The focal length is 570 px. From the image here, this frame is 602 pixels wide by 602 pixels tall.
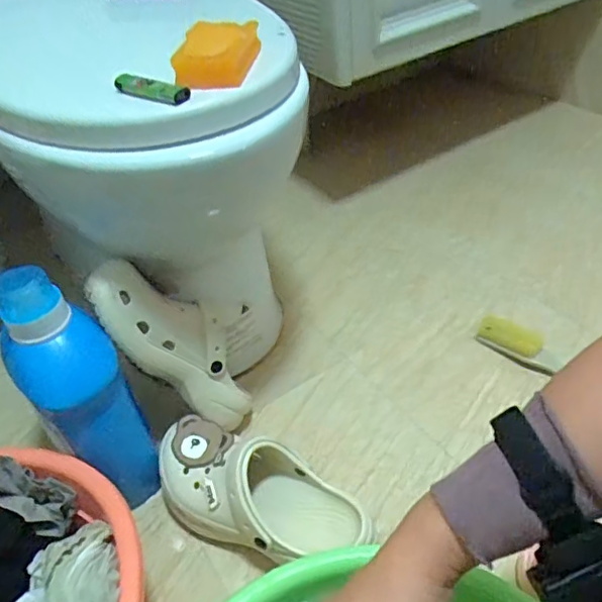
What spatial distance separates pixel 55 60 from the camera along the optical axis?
2.710ft

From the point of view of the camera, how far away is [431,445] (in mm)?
713

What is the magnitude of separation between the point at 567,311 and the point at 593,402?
577 millimetres

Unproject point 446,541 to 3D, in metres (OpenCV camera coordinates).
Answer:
(0.088, 0.146, 0.347)

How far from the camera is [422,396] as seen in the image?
778 mm

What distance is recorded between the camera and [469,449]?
708mm

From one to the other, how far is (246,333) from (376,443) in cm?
22.8

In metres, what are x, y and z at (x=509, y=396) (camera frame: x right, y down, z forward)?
(0.273, 0.125, 0.749)

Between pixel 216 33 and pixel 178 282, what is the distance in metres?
0.266

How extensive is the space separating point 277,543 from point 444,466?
0.232m

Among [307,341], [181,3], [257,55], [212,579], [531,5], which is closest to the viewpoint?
[257,55]

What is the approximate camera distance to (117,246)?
621 millimetres

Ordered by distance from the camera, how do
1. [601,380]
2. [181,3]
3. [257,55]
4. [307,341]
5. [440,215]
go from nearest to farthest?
[601,380], [257,55], [181,3], [307,341], [440,215]

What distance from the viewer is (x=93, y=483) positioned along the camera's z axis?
22.62 inches

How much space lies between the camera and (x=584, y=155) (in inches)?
48.91

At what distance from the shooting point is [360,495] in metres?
0.658

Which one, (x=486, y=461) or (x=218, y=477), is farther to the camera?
(x=218, y=477)

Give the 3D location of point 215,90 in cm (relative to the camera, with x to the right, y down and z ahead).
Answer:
(-7.5, -18.4, 50.1)

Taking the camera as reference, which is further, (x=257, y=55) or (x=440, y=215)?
(x=440, y=215)

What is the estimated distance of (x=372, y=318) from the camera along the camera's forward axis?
0.882 meters

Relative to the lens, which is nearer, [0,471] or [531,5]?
[0,471]

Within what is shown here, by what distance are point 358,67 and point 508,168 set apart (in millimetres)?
482

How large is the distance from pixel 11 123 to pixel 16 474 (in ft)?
1.162
